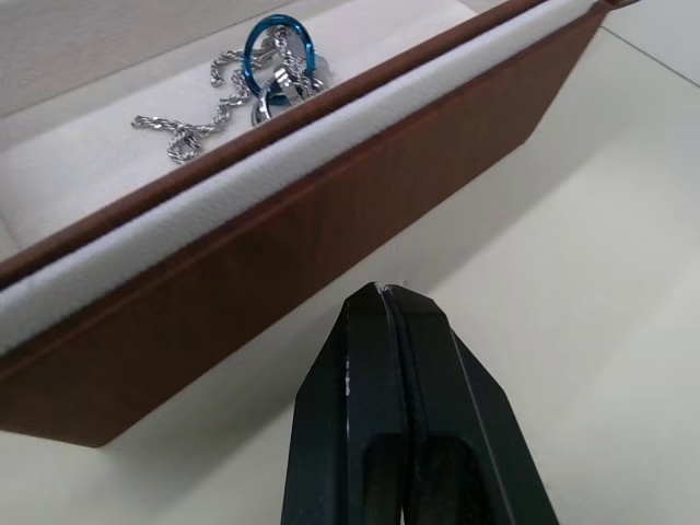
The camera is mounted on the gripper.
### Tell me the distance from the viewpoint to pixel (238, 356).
Roughly 11.4 centimetres.

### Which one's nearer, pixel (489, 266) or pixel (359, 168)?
Pixel (359, 168).

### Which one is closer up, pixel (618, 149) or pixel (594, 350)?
Pixel (594, 350).

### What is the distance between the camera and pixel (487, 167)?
Roughly 14.5 centimetres.

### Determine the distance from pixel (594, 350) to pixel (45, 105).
Roughly 19.0 centimetres.

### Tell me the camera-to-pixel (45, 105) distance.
Roughly 14.5 centimetres.

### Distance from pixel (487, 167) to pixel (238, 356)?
Roughly 10.0 centimetres.

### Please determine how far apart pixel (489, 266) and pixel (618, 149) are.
Roughly 7.2 centimetres.

